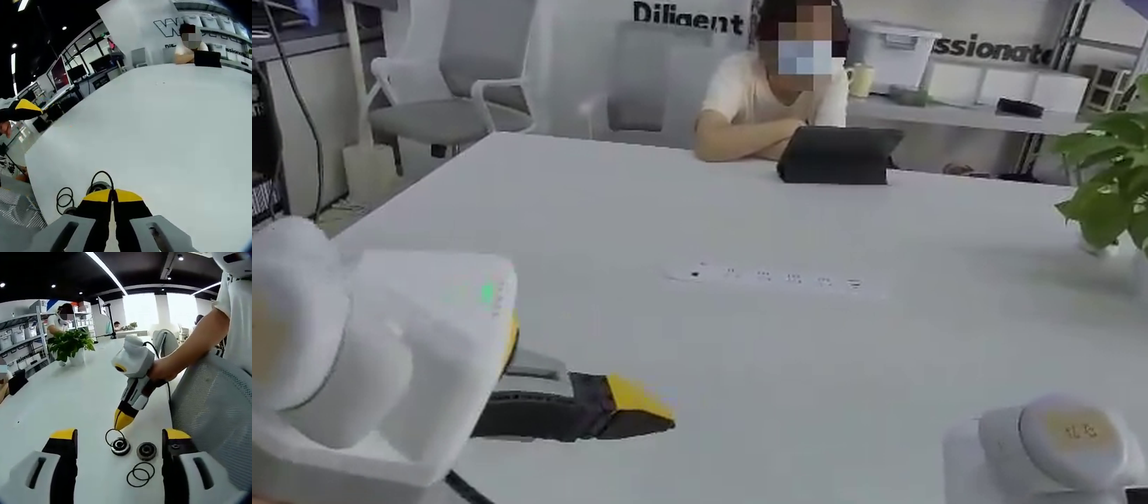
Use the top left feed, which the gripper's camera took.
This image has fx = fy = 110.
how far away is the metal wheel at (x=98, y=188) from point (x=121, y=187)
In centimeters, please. 3.6 centimeters
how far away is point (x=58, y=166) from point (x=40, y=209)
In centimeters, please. 12.6 centimeters
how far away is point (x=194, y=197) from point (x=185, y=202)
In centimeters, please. 1.5 centimeters
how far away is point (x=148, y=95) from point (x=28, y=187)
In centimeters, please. 50.3 centimeters
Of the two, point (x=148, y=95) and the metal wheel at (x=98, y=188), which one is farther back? point (x=148, y=95)
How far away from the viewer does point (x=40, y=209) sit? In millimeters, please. 132 millimeters
